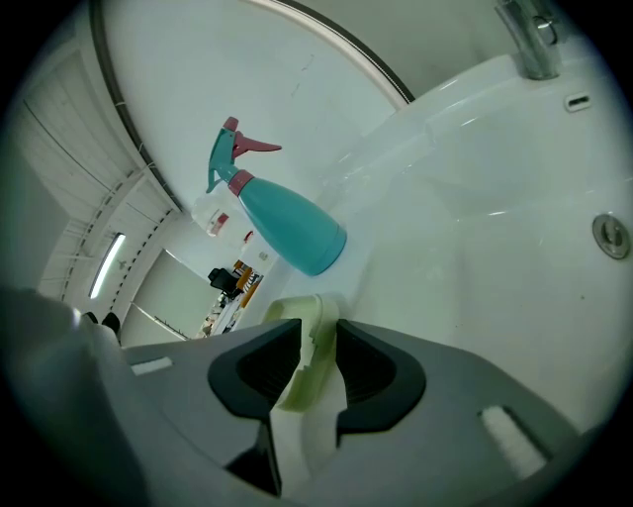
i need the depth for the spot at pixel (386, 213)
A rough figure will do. It's roughly 6 inches from the lens.
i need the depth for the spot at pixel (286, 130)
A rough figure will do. It's roughly 14 inches from the lens.
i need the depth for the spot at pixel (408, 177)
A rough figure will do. It's roughly 6 inches from the lens.
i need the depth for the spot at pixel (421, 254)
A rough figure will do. It's roughly 4 inches from the lens.
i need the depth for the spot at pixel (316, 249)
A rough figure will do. It's roughly 7 inches from the lens.
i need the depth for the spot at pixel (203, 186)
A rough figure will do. It's roughly 40 inches from the lens.
